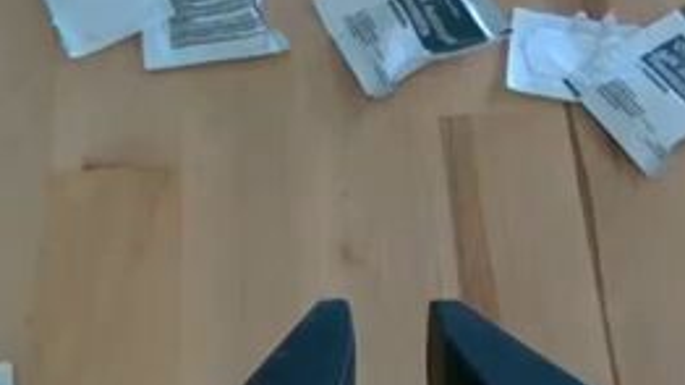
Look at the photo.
Looking through the camera, the spot at pixel (534, 77) is about 29.8 centimetres away.
Looking through the camera, the spot at pixel (317, 129) is about 29.0 centimetres away.
Looking through the camera, the spot at pixel (607, 90) is about 29.6 centimetres away.
Looking through the camera, the spot at pixel (77, 347) is about 26.0 centimetres away.
Looking through the camera, the spot at pixel (294, 362) is about 8.5 centimetres away.
